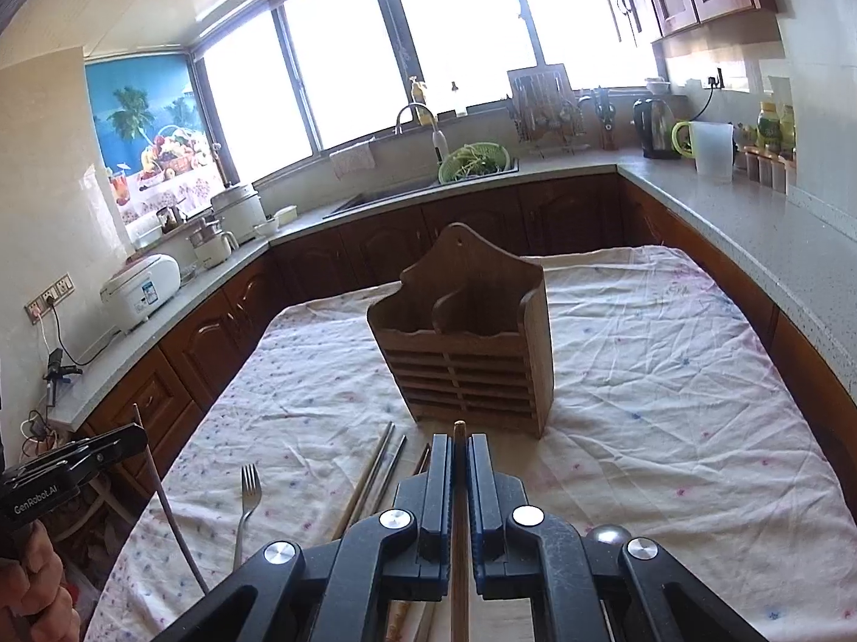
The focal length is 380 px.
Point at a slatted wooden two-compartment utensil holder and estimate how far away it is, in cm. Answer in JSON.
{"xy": [465, 356], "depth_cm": 31.5}
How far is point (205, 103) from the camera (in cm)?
165.1
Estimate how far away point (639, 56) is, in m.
1.301
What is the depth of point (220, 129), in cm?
178.7
